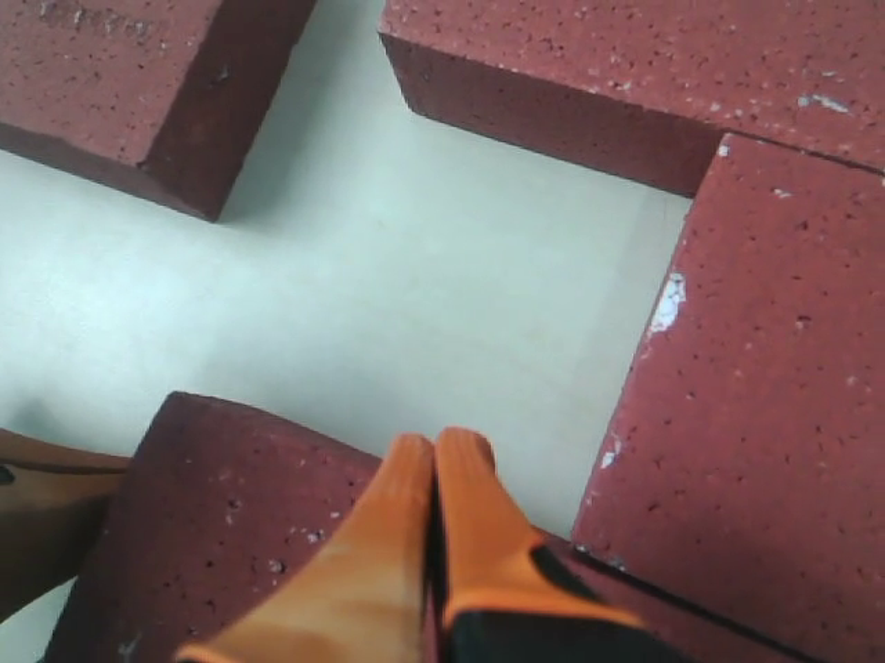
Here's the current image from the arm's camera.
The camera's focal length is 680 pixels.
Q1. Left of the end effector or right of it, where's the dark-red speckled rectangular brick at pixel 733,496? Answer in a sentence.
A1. I'd say right.

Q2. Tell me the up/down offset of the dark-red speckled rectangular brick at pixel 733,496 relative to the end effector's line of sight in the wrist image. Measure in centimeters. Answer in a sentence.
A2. Moving 3.0 cm down aligns it.

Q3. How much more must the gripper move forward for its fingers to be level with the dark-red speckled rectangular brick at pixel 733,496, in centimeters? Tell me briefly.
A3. 3.6 cm forward.

